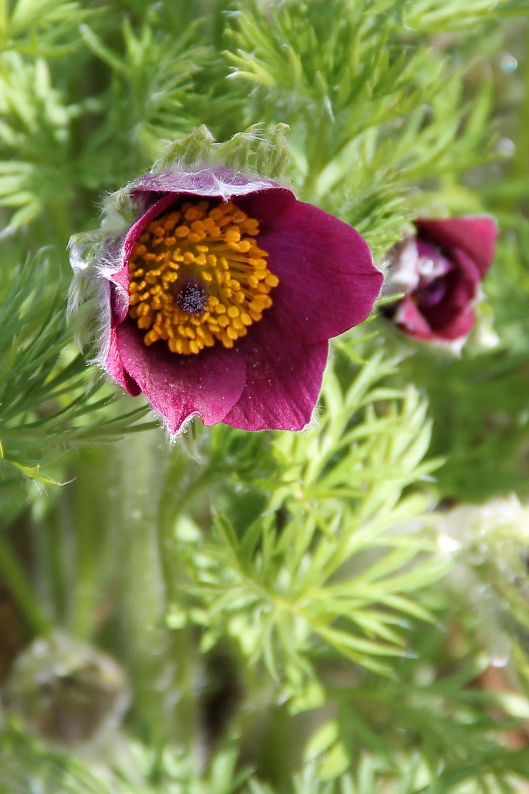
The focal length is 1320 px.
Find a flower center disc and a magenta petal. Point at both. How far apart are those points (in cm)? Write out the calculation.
Flower center disc: pixel (198, 277), depth: about 22.9 cm
Magenta petal: pixel (313, 267), depth: about 22.7 cm
Gap in the image plane: about 2.0 cm
Depth gap = 22.9 - 22.7 = 0.2 cm
Distance = sqrt(gap in the image plane^2 + depth gap^2) = sqrt(2.0^2 + 0.2^2) = 2.0 cm
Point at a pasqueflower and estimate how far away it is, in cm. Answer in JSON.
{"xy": [227, 298], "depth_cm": 23.2}
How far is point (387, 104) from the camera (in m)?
0.25
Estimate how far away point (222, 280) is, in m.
0.23
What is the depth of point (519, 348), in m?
0.31
